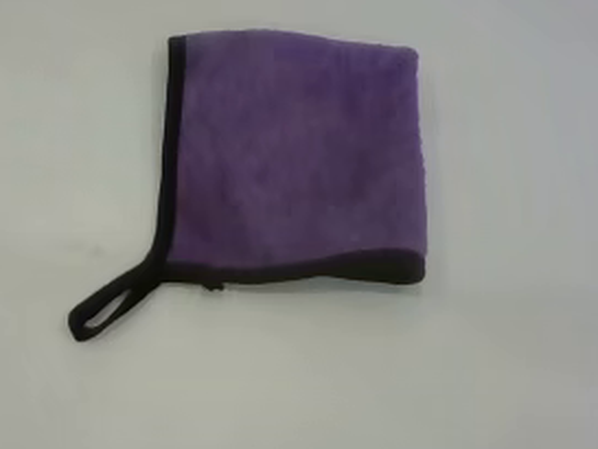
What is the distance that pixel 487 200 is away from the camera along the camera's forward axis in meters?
0.590

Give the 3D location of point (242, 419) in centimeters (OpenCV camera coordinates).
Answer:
(-2.2, 7.6, 51.8)

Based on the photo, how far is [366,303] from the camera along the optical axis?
1.818 feet

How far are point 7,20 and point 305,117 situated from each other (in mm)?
150

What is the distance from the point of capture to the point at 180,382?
0.524 m

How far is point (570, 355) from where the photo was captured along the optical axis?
0.551 m

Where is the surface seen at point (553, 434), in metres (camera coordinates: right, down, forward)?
(0.098, 0.082, 0.530)

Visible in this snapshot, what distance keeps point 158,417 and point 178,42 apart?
0.179 m

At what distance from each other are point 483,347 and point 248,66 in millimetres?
159

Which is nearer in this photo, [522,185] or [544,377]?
[544,377]

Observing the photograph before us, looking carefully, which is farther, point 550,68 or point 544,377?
point 550,68

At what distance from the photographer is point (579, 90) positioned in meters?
0.630

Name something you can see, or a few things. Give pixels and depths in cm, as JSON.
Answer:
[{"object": "rag", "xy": [294, 154], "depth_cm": 57.3}]

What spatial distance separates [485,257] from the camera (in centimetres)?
57.3

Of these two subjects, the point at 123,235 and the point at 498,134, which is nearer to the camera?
the point at 123,235

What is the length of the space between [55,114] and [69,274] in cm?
8.5

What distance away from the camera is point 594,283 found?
0.572 metres

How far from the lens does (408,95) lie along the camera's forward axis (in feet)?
1.959
